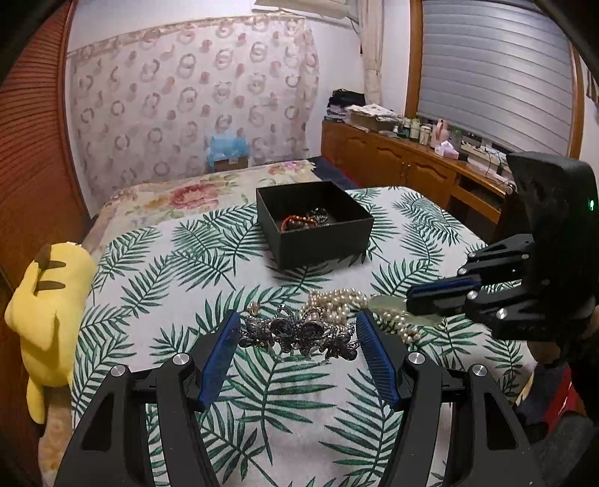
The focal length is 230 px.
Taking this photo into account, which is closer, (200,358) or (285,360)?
(200,358)

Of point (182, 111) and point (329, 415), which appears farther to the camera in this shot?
point (182, 111)

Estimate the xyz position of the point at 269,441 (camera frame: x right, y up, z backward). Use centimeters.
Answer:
(-2.3, -14.4, -13.5)

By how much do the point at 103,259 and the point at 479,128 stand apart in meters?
2.09

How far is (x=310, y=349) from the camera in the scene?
0.352ft

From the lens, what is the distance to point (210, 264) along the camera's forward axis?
28.7 centimetres

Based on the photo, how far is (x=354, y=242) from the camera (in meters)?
0.30

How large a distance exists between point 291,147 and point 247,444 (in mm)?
2322

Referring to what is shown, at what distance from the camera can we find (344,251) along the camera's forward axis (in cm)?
30.3

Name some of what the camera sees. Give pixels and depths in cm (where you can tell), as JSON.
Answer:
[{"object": "silver jewelled hair comb", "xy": [300, 334], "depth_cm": 10.5}, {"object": "yellow plush toy", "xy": [49, 300]}, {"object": "bangle", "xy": [389, 304]}, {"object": "wooden sideboard", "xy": [393, 165], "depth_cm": 150.3}, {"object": "black box", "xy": [318, 225]}, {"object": "cloth", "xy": [187, 262], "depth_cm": 28.8}]

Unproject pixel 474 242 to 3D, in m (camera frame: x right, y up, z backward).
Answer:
(0.347, 0.025, -0.361)

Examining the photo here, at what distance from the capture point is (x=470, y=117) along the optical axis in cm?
114.1

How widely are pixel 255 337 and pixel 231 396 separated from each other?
10.5cm

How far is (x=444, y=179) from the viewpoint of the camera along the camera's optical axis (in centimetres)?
115.8

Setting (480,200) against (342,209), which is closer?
(342,209)

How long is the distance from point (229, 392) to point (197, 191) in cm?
117.2

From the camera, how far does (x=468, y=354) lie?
189mm

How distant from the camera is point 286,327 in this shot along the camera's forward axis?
0.10 m
